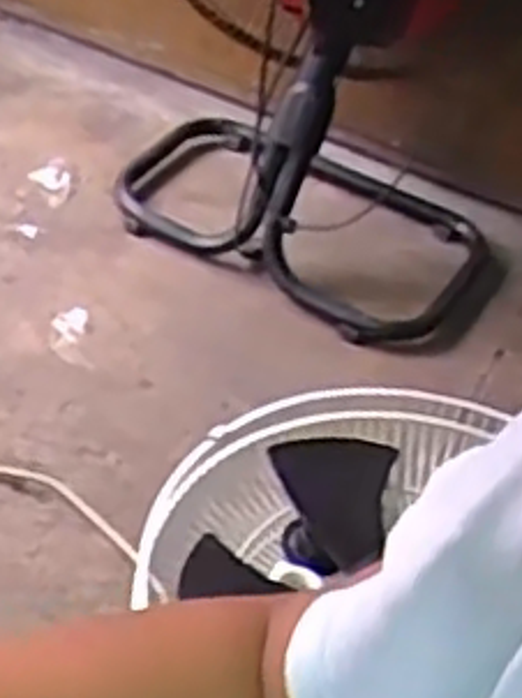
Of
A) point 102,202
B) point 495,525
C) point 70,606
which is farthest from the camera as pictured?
point 102,202

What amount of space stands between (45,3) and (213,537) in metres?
0.85

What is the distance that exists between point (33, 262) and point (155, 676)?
95.8cm

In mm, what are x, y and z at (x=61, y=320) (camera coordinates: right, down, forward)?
(-199, -29, 1275)

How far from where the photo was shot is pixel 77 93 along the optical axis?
1544 millimetres

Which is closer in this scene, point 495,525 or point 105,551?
point 495,525

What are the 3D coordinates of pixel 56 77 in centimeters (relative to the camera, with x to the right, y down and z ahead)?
(-24.9, -33.0, 157.4)

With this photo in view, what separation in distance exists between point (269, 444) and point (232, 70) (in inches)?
24.82

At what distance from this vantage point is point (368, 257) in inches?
55.91

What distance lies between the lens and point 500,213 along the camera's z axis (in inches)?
59.18

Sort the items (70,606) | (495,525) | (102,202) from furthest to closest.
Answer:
(102,202) → (70,606) → (495,525)

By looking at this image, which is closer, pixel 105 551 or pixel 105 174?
pixel 105 551

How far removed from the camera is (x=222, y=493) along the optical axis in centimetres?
103.6

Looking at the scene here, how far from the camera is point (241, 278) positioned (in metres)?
1.36

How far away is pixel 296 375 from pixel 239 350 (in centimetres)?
6.2

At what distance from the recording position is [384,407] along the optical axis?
1.11 metres

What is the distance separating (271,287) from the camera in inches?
52.95

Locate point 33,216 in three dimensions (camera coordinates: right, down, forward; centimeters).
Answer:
(-24.3, -14.1, 137.0)

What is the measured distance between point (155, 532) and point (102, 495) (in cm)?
12.6

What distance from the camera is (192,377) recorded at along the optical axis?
1240 mm

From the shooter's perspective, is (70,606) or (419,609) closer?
(419,609)

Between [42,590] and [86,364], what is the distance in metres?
0.28

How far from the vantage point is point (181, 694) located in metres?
0.42
